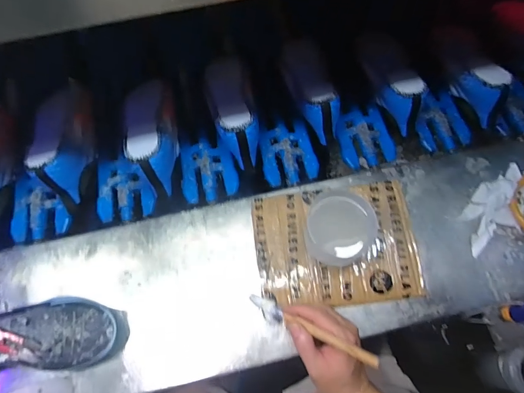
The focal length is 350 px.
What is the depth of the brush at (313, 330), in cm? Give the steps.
Opposite edges: (249, 298), (378, 368)
Actual size parallel to the image plane ≈ 17.5 cm
Size in pixels = √((378 − 249)² + (368 − 298)²) = 147 px
Depth = focal length × actual size ÷ size in pixels = 350 × 17.5 ÷ 147 = 41.7 cm
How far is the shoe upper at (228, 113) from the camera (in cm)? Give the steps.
Opposite edges: (218, 59), (245, 168)
Actual size parallel to the image plane ≈ 19.3 cm
Size in pixels = √((245 − 218)² + (168 − 59)²) = 112 px
Depth = focal length × actual size ÷ size in pixels = 350 × 19.3 ÷ 112 = 60.3 cm
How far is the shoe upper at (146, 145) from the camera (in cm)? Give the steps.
Opposite edges: (164, 82), (168, 196)
Actual size parallel to the image plane ≈ 18.7 cm
Size in pixels = √((168 − 164)² + (196 − 82)²) = 114 px
Depth = focal length × actual size ÷ size in pixels = 350 × 18.7 ÷ 114 = 57.4 cm
